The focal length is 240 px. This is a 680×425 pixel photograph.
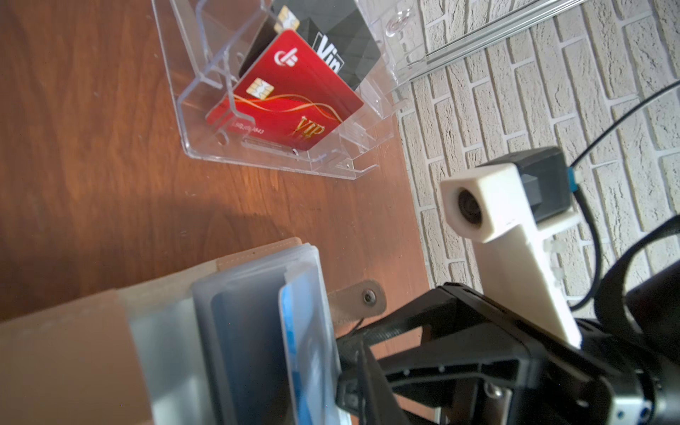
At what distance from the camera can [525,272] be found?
0.114 metres

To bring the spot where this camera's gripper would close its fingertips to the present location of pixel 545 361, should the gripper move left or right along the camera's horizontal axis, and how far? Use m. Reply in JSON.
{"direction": "right", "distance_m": 0.092}

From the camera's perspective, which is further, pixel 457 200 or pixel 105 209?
pixel 457 200

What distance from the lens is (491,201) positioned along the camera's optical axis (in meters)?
0.106

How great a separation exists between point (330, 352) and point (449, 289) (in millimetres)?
88

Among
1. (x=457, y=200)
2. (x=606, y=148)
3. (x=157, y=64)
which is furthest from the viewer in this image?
(x=606, y=148)

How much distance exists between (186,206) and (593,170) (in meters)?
0.772

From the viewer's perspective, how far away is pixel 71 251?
0.066 m

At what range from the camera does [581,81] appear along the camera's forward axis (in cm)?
53.5

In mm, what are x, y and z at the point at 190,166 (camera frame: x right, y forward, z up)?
(-61, 102, 21)

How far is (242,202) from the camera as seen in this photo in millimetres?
123

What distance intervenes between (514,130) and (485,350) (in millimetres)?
669

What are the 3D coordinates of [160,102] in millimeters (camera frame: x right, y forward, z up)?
(-70, 96, 44)

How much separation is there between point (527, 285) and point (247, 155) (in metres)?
0.154

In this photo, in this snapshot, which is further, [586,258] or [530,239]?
[586,258]

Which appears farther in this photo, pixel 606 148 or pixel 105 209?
pixel 606 148

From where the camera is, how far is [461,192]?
122 mm

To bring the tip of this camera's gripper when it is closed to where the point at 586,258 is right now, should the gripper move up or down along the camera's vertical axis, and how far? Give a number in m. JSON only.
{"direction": "down", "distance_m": 0.030}

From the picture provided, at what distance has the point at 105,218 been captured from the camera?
0.074m

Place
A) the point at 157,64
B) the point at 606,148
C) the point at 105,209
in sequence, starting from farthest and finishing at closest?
the point at 606,148
the point at 157,64
the point at 105,209

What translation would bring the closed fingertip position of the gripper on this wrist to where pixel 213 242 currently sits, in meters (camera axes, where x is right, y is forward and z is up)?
(-0.053, 0.008, 0.041)

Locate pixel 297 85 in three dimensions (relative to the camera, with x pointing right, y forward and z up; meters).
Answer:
(-0.017, 0.113, 0.059)

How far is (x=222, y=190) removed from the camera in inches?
4.45

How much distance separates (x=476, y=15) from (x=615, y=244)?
1.857 feet

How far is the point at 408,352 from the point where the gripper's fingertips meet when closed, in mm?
42

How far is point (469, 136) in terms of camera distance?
636 mm

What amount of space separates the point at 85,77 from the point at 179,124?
0.029 metres
